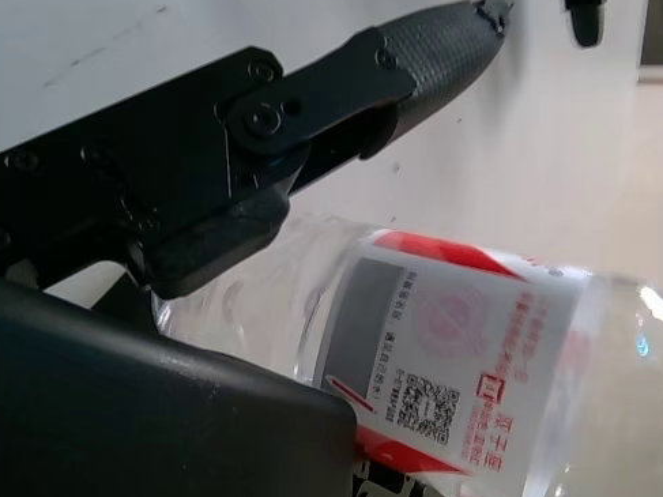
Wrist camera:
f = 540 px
> depth from camera for the spot at pixel [398, 256]
Roughly is fine.
The depth is 14 centimetres.
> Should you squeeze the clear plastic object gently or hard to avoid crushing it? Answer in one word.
Gently
> what is distance of the red label located at [459, 362] to the camera
Roughly is fine.
I'd say 12 centimetres.
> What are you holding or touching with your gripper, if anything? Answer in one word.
Bottle
> From the camera's point of view, is the spot at pixel [109, 128] or the spot at pixel [93, 98] farther away?
The spot at pixel [93, 98] is more distant.
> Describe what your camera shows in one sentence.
Black gripper parts are next to a clear plastic bottle with a red, white and grey label that has a QR code, in front of a pale surface.
> Depth to the spot at pixel [34, 64], please. Roughly is fine.
Close to 12 centimetres.
